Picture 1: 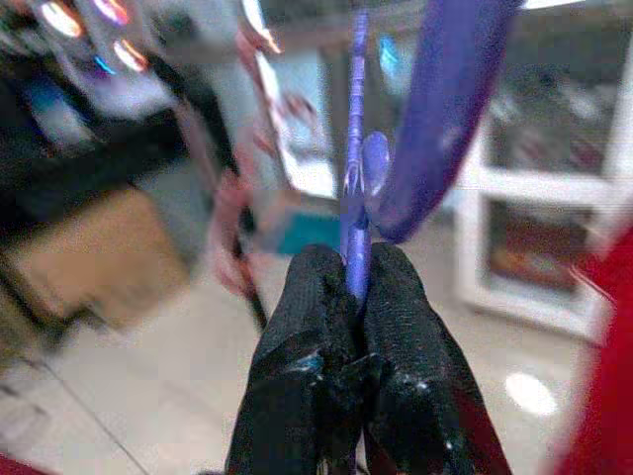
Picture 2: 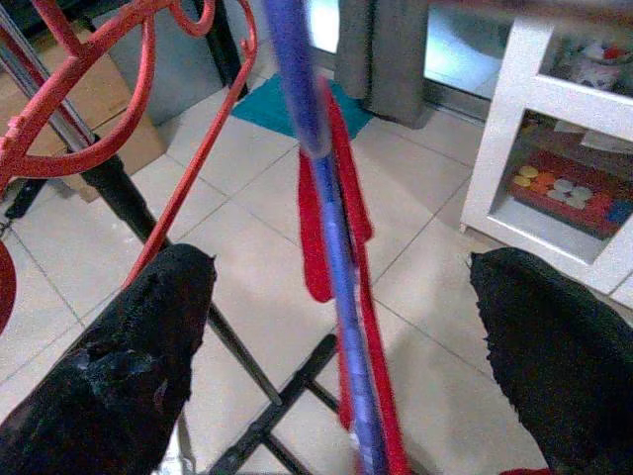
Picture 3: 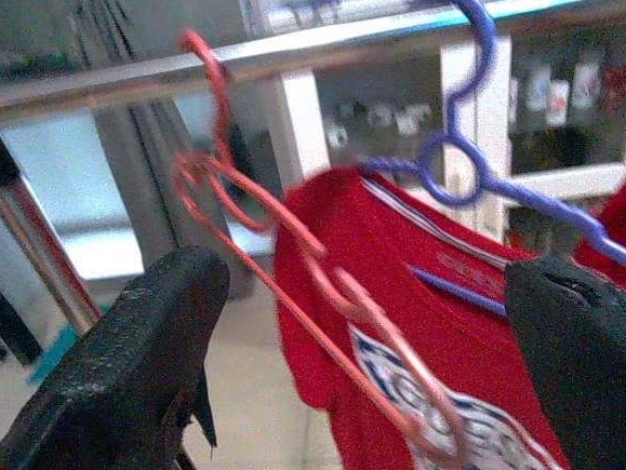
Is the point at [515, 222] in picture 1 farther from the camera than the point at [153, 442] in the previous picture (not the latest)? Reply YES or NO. YES
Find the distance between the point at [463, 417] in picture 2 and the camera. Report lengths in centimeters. 80.4
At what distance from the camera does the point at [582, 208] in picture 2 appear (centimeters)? 85.2
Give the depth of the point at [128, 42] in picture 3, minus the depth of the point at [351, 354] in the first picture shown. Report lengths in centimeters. 107.3
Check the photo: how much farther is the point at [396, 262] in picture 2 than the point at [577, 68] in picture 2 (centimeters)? 37.0
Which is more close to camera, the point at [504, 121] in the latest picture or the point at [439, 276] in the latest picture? point at [439, 276] in the latest picture
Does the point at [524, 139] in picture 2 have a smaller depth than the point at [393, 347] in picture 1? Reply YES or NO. NO
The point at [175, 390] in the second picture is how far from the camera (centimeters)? 7.1
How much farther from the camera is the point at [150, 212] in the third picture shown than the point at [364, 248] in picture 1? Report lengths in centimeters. 106.2
